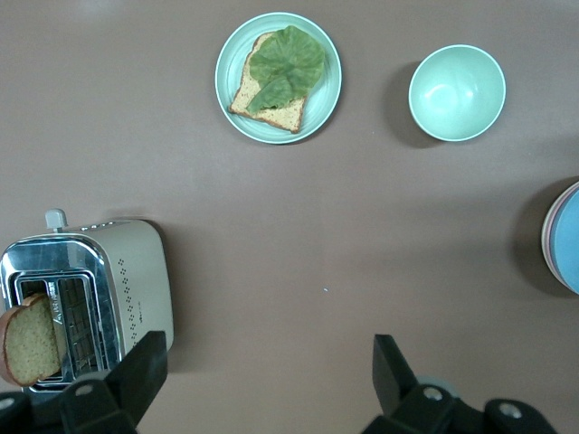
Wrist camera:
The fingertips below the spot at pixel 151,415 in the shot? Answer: No.
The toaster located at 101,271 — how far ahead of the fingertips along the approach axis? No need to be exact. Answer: 0.28 metres.
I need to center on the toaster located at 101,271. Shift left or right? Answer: Left.
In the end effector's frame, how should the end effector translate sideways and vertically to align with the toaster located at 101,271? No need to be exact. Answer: Left by 0.23 metres, down by 0.03 metres.
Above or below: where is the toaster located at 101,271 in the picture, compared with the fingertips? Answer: Above.
